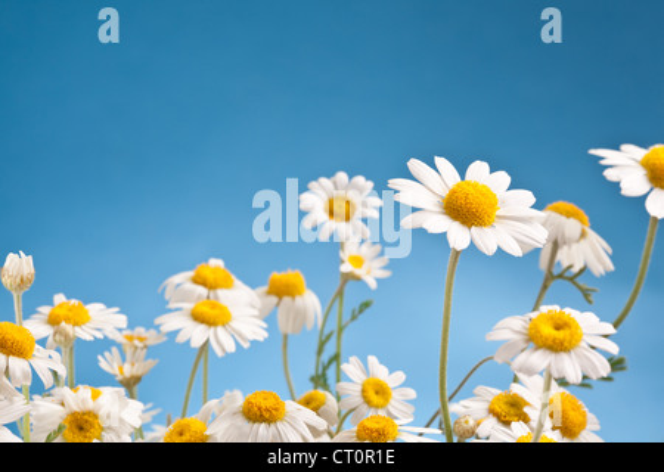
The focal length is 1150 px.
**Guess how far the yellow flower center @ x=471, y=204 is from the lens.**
Approximately 22.3 centimeters.

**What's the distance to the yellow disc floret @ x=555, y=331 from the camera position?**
Approximately 21.4 centimeters.

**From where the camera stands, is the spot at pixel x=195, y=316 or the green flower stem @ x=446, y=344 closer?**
The green flower stem @ x=446, y=344.

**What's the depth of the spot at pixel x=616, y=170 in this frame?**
Approximately 28.1 centimeters.

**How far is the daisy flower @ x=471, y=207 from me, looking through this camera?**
Approximately 22.3 centimeters.

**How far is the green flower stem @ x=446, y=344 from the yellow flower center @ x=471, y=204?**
Approximately 2.8 centimeters.

